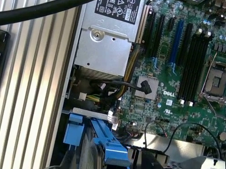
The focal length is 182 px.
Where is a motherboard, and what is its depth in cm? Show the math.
Position in the image: (186, 61)
Edges: (177, 125), (195, 5)
Apparent span = sqrt((195 - 177)^2 + (125 - 5)^2) = 121 px
True span: about 26.0 cm
Depth = focal length * true span / apparent span = 182 * 26.0 / 121 = 39.1 cm
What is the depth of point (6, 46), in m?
0.35
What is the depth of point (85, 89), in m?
0.35
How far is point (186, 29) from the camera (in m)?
0.38
